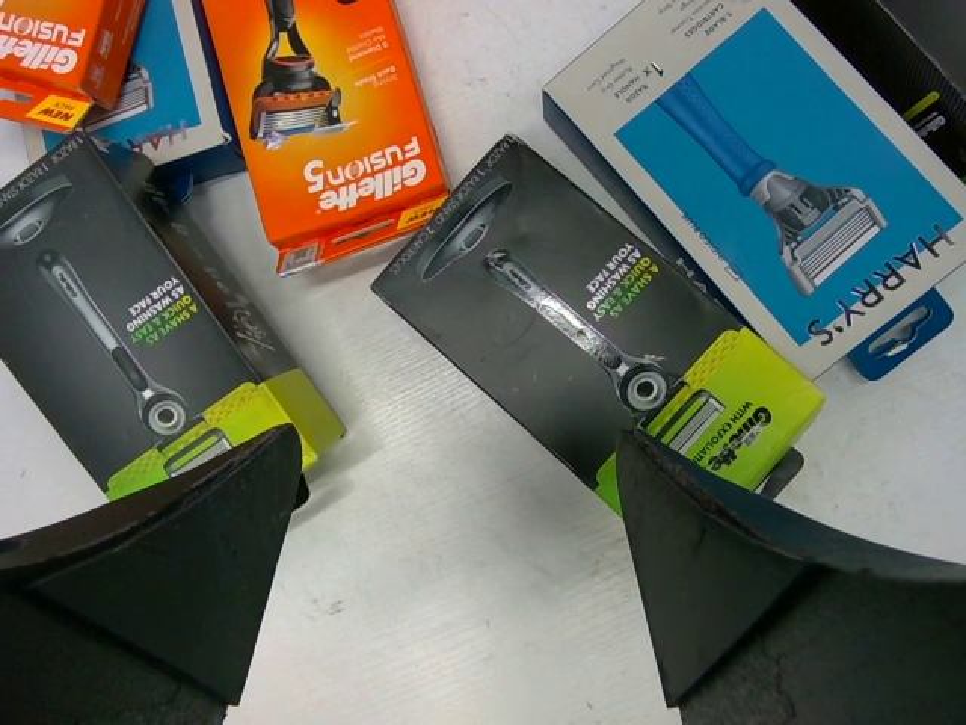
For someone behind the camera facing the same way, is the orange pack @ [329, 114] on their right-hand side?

no

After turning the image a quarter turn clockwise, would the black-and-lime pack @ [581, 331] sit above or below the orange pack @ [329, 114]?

below

